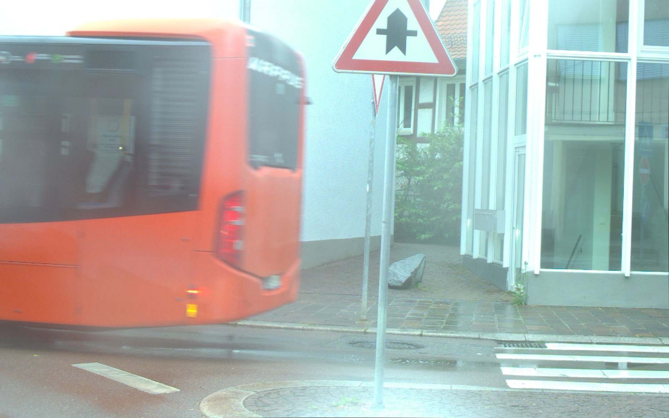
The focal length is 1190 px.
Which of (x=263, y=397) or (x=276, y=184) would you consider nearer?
(x=263, y=397)

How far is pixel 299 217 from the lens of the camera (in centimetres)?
1074

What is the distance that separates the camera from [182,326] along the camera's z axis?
1026 cm

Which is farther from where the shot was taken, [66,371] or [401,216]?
[401,216]

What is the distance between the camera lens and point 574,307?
16159 millimetres

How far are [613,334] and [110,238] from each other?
6.29 meters

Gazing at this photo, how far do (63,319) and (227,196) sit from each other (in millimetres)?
1841

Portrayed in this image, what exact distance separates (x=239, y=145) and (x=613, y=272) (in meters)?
9.07

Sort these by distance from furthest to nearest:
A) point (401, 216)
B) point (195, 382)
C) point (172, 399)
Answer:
point (401, 216) → point (195, 382) → point (172, 399)

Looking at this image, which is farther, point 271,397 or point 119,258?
point 119,258

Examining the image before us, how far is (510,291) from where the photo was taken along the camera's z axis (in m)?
18.0

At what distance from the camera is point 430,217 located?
26.6 m

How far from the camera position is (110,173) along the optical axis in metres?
10.9

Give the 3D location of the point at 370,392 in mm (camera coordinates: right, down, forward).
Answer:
(281, 1357, 8684)

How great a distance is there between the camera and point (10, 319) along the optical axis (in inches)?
418

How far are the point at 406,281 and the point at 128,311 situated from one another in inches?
302

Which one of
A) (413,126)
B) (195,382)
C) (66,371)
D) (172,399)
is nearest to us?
(172,399)

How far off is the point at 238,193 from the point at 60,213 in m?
3.45

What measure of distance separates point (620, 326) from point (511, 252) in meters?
4.52

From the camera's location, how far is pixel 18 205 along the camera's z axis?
41.0 feet

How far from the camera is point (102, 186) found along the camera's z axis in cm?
1094

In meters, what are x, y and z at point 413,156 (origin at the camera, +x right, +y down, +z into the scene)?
(2.01, -1.17, 29.50)

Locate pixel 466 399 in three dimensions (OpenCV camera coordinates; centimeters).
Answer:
(96, 138, 853)
